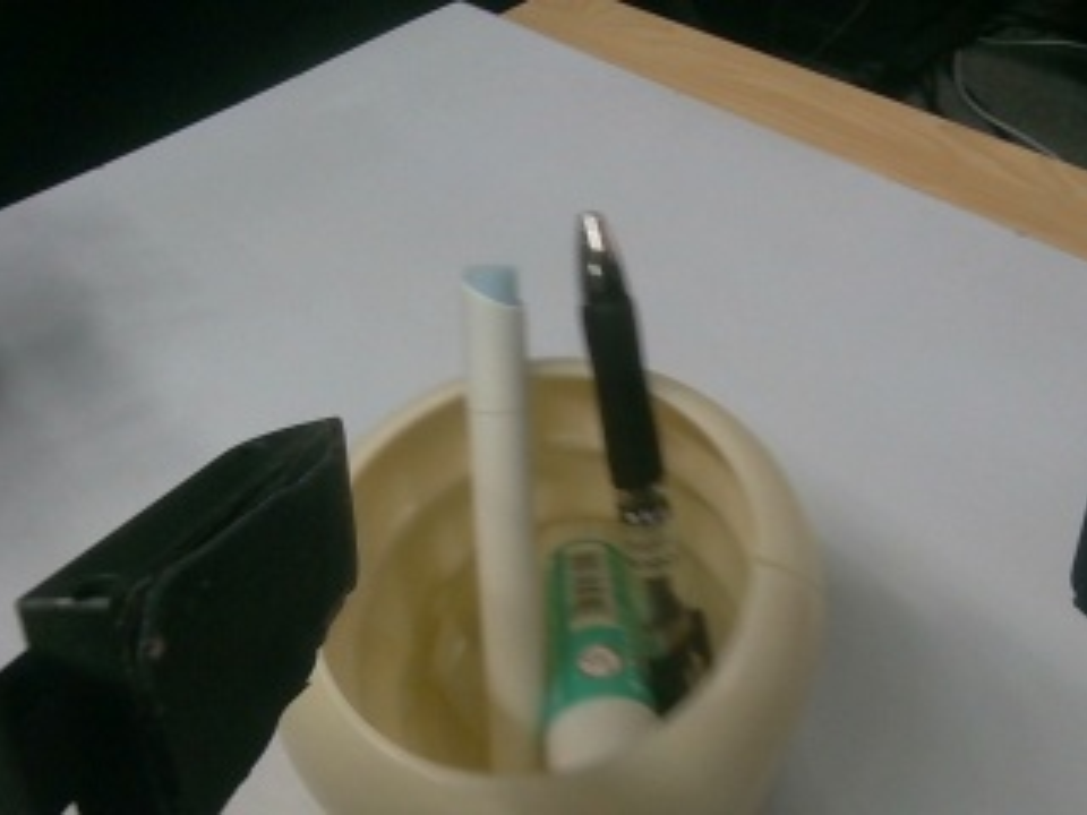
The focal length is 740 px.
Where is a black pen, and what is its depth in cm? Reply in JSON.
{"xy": [681, 653], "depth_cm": 15.3}
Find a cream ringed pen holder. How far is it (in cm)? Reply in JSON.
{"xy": [755, 582], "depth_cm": 12.4}
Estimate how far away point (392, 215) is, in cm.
35.7
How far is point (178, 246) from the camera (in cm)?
35.1
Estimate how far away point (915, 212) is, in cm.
33.6
